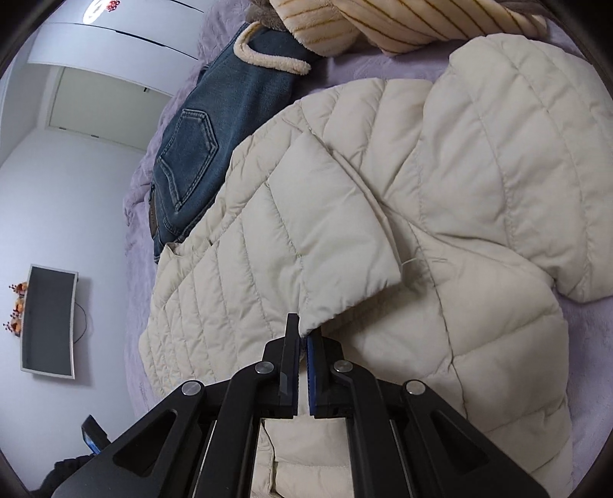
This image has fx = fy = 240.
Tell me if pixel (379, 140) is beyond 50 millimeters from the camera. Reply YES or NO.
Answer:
YES
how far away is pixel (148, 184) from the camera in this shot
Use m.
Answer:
About 0.718 meters
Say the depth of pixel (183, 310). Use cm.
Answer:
About 24.8 centimeters
